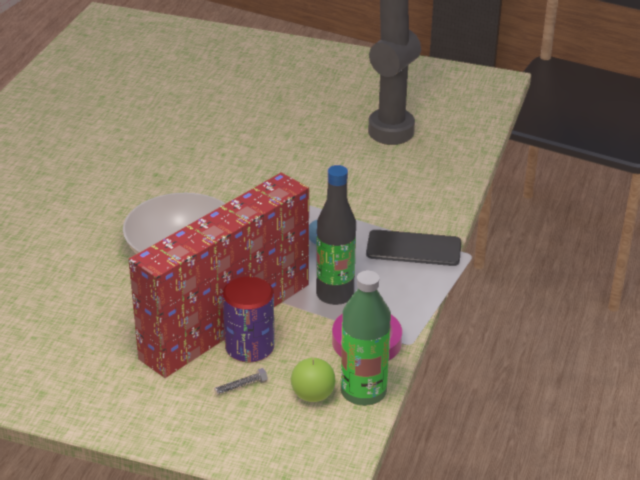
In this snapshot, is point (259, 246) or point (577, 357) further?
point (577, 357)

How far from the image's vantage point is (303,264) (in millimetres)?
2039

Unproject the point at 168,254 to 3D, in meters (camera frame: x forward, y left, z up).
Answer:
(1.827, 0.211, -0.020)

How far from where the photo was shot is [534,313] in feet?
11.233

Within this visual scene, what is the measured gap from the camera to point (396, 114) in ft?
7.829

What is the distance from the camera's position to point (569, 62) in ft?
11.668

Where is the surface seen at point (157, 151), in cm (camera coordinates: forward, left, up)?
(238.4, 29.5, 16.1)

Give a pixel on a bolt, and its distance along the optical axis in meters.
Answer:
(243, 381), 1.879 meters

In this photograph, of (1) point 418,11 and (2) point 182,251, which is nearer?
(2) point 182,251

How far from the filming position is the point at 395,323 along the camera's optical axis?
1.967 m

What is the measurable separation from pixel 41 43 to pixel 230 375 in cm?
292.4

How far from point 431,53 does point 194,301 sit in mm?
2687

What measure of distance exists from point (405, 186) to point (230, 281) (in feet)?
1.644

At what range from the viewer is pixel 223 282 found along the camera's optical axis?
6.249 ft

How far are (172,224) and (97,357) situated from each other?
322mm

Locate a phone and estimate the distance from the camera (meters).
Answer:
[414, 247], 2.144 meters

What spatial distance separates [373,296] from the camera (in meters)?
1.769

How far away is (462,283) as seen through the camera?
3.521m

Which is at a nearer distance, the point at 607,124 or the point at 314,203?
the point at 314,203
